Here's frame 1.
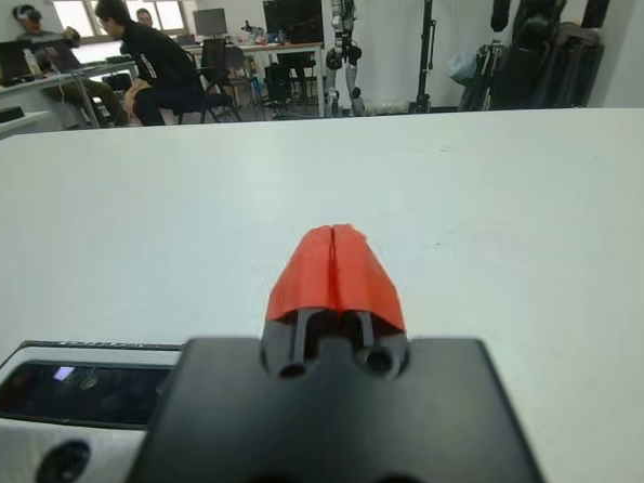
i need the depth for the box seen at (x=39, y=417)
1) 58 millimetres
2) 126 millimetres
2)
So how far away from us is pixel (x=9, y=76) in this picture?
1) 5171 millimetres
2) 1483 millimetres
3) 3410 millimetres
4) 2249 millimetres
4)
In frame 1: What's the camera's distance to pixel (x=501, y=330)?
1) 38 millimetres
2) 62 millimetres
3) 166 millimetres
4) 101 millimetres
3)
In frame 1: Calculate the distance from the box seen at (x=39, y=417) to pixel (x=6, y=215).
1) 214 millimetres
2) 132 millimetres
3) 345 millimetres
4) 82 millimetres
3)
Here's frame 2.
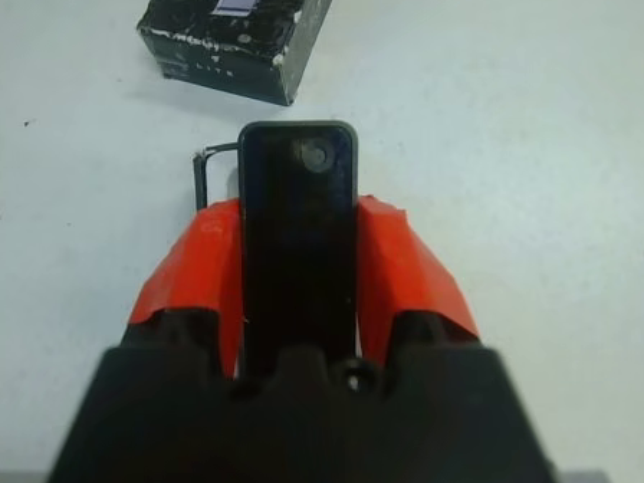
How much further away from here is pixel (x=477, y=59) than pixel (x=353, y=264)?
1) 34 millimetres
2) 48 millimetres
2)
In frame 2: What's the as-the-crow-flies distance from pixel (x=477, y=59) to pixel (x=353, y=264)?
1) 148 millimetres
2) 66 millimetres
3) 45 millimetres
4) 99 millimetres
4)
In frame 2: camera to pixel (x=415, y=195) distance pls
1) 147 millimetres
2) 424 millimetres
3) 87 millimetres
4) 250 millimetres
1)
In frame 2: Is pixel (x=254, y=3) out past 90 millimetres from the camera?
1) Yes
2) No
1)
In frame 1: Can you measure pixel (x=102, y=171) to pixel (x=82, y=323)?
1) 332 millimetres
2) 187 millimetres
1)
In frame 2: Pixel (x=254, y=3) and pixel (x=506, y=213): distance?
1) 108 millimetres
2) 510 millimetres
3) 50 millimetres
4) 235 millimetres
1)
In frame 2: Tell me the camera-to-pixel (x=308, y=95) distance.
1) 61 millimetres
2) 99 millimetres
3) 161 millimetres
3)
